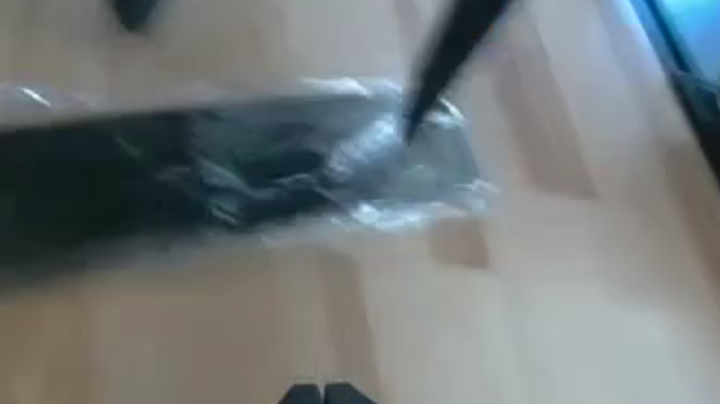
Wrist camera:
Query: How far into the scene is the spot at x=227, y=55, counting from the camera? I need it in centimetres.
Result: 16 cm.
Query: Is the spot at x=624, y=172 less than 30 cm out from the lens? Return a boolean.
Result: True
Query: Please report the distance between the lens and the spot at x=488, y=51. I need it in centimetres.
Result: 21 cm.
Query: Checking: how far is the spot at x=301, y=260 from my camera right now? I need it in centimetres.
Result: 14 cm.
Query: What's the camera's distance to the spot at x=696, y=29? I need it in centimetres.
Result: 29 cm.
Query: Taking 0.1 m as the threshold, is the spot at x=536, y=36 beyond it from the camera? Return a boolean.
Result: True
